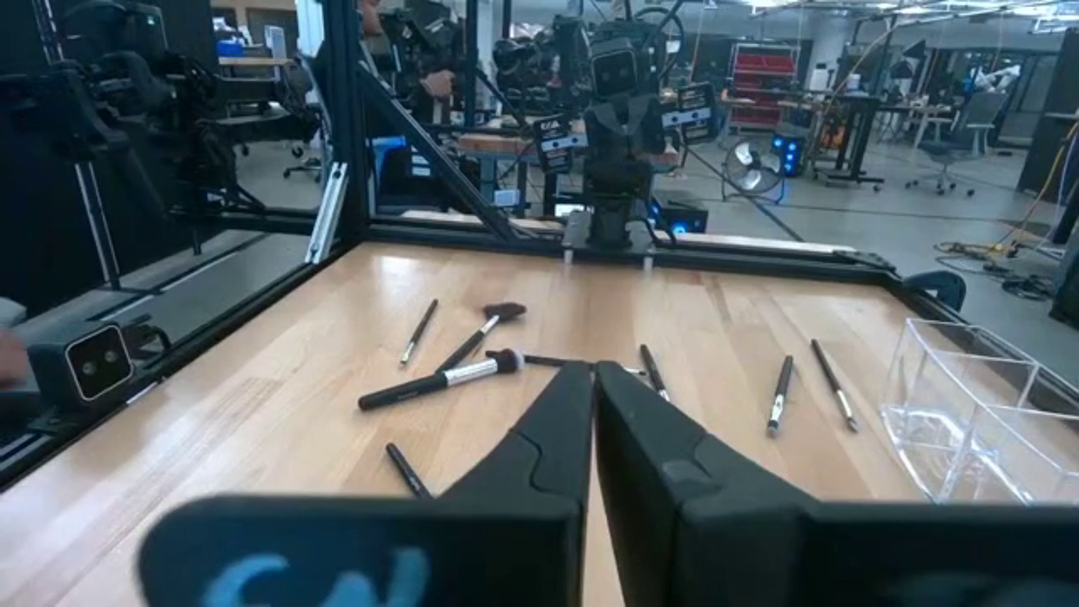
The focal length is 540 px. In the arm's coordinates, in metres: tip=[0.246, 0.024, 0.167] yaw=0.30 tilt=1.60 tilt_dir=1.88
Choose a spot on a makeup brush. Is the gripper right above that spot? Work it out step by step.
Makeup brush: at (499, 312)
Going straight down, the gripper lands: below the picture
Offset right in the picture ≈ -0.042 m
Offset up in the picture ≈ 0.416 m
Picture right, in the arm's axes = (cos(yaw), sin(yaw)) = (cos(0.30), sin(0.30)) = (0.955, 0.296)
Picture up, in the arm's axes = (-sin(yaw), cos(yaw)) = (-0.296, 0.955)
Move = offset right × picture right + offset up × picture up = -0.042 × (0.955, 0.296) + 0.416 × (-0.296, 0.955) = (-0.163, 0.385) m
Goal = tip + move = (0.246, 0.024) + (-0.163, 0.385) = (0.083, 0.409) m
Distance to move = √((-0.163)² + 0.385²) = 0.418 m
Lined up (within 0.02 m)? 0.418 ≥ 0.02, so no
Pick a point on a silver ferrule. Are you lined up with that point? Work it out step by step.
Silver ferrule: at (481, 370)
Going straight down, the gripper lands: below the picture
Offset right in the picture ≈ -0.049 m
Offset up in the picture ≈ 0.297 m
Picture right, in the arm's axes = (cos(yaw), sin(yaw)) = (cos(0.30), sin(0.30)) = (0.955, 0.296)
Picture up, in the arm's axes = (-sin(yaw), cos(yaw)) = (-0.296, 0.955)
Move = offset right × picture right + offset up × picture up = -0.049 × (0.955, 0.296) + 0.297 × (-0.296, 0.955) = (-0.135, 0.269) m
Goal = tip + move = (0.246, 0.024) + (-0.135, 0.269) = (0.111, 0.293) m
Distance to move = √((-0.135)² + 0.269²) = 0.301 m
Lined up (within 0.02 m)? 0.301 ≥ 0.02, so no
